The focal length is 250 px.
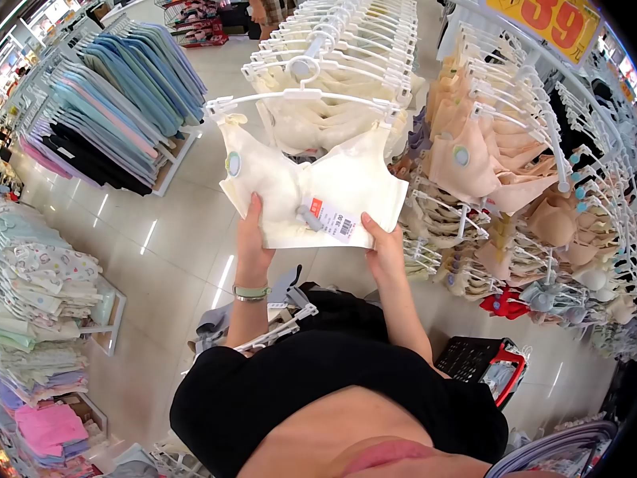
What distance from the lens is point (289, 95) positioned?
277 millimetres

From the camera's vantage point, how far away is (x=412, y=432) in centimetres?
16.7

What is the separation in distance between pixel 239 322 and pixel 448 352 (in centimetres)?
129.9

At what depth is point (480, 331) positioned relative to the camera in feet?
4.577

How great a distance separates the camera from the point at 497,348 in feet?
2.631

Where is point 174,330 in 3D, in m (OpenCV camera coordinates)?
(-0.954, 0.627, 1.361)

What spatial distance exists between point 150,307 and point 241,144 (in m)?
1.616

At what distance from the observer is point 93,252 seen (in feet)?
4.760

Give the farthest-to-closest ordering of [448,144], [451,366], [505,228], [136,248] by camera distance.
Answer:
[136,248]
[451,366]
[505,228]
[448,144]

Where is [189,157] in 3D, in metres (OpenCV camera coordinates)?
(-0.939, -0.605, 1.556)

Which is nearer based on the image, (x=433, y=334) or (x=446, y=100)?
(x=446, y=100)

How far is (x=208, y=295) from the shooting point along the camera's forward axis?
143.9 centimetres

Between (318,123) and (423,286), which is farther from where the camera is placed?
(423,286)

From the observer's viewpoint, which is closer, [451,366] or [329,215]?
[329,215]

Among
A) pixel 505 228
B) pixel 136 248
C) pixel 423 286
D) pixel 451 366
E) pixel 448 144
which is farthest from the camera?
pixel 136 248

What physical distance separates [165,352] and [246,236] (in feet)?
5.195

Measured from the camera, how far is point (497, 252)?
2.182 ft

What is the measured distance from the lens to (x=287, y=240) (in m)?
0.374

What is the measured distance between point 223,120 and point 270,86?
0.129 meters

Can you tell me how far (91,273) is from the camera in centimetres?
93.1

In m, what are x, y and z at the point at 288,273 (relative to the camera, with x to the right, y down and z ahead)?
(-0.166, 0.195, 1.370)

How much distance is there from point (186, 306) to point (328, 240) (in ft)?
4.679

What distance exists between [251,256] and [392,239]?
0.719ft
